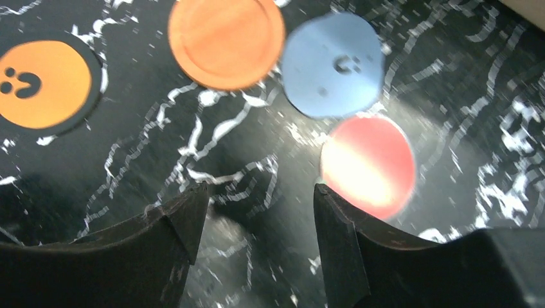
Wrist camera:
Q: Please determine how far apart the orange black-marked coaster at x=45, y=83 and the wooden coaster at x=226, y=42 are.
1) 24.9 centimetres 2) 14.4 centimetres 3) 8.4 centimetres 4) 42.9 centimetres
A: 2
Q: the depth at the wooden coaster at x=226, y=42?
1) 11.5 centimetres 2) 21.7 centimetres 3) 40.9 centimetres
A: 2
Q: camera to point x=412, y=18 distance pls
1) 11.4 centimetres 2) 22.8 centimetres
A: 2
